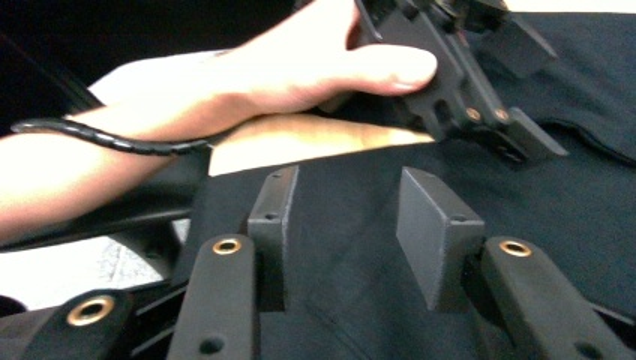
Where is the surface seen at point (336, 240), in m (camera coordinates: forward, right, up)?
(0.193, 0.011, -0.036)

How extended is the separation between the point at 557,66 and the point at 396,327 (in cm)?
21.6

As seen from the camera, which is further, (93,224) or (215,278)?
(93,224)

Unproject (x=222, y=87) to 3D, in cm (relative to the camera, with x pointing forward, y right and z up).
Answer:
(21.1, -6.1, 6.0)

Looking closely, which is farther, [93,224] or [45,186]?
[93,224]

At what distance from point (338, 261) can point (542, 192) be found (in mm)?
124

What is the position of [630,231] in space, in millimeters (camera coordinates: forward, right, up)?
(168, 162, -27)

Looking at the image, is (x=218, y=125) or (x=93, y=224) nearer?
(x=218, y=125)

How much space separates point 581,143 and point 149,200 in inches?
14.03

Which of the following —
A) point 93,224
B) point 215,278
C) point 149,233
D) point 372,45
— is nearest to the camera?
point 215,278

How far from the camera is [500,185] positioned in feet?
0.635

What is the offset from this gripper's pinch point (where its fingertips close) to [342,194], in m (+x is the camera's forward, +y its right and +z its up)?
(0.097, 0.007, -0.003)

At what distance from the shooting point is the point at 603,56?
23.1 centimetres

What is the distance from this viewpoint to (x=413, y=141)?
0.723ft

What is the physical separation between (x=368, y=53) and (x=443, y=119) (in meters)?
0.048

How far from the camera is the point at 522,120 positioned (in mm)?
154

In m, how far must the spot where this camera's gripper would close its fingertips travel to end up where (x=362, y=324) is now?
0.089

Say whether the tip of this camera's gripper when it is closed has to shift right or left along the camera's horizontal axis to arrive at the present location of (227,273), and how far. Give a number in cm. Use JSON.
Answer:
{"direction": "left", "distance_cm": 2.6}

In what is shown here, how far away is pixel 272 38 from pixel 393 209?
0.422 ft

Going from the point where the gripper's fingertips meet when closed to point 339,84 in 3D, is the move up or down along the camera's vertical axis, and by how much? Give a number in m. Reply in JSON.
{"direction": "up", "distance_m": 0.058}

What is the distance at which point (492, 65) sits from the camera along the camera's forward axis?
0.749 ft

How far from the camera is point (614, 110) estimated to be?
205 millimetres

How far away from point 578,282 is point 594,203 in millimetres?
48

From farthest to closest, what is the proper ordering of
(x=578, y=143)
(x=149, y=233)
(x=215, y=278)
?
1. (x=149, y=233)
2. (x=578, y=143)
3. (x=215, y=278)

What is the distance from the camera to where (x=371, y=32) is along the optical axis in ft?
0.534

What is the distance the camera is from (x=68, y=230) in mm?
322

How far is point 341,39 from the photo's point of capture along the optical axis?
0.181 metres
